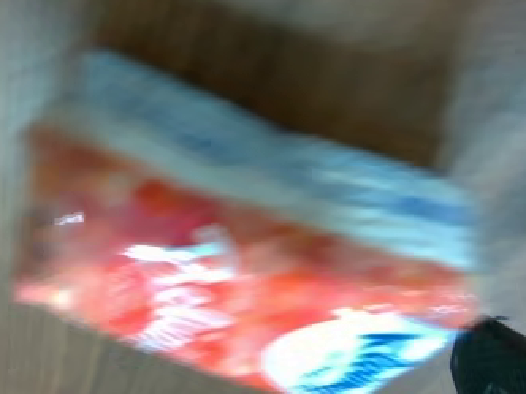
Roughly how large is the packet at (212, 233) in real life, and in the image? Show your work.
Actual size ≈ 6.8 cm
Edge pixels: (31, 165), (459, 327)
Size in pixels = √((459 − 31)² + (327 − 165)²) = 458 px
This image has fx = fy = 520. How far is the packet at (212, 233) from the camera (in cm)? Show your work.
Distance from the camera = focal length × actual size / size in pixels = 520 × 6.8 / 458 = 7.7 cm
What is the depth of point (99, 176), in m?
0.076
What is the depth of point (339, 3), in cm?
8.3
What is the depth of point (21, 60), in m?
0.101
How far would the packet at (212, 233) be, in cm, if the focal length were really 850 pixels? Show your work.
Distance from the camera = focal length × actual size / size in pixels = 850 × 6.8 / 458 = 12.6 cm
